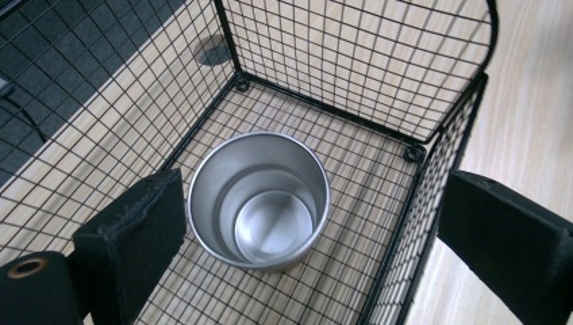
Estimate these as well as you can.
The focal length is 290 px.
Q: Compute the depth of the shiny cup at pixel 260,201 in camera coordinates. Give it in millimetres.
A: 253
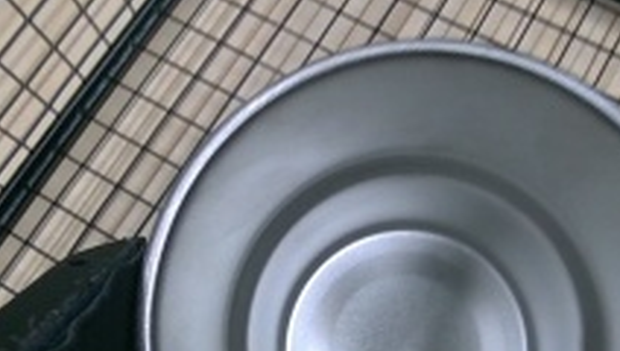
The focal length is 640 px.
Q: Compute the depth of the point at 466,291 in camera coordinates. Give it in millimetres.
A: 89
